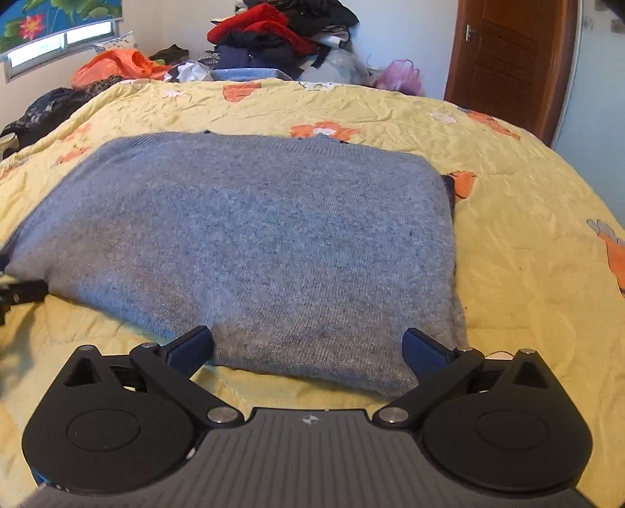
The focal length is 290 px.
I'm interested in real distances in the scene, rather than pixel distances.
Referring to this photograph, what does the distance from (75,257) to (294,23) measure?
188.3 centimetres

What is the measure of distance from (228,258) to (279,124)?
299mm

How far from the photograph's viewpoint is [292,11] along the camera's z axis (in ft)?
4.40

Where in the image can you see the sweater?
(254,242)

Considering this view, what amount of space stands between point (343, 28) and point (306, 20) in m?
0.37

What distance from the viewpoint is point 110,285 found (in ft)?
0.53

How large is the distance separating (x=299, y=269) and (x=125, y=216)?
0.15m

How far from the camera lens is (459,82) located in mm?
1689

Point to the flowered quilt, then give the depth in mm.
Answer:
(527, 235), 228 mm

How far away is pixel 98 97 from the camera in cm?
54.3

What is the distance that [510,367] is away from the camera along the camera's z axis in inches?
2.72

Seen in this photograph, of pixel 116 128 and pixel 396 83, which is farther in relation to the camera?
pixel 396 83

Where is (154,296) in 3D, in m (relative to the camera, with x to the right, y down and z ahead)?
(-0.095, 0.022, 0.161)

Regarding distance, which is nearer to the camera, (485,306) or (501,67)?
(485,306)

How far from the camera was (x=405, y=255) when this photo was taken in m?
0.20

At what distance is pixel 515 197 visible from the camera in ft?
0.91

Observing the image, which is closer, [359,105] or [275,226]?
[275,226]

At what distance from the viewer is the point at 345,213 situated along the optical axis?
227mm

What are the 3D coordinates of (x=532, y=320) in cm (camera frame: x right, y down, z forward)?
(15.8, 4.1, 15.9)
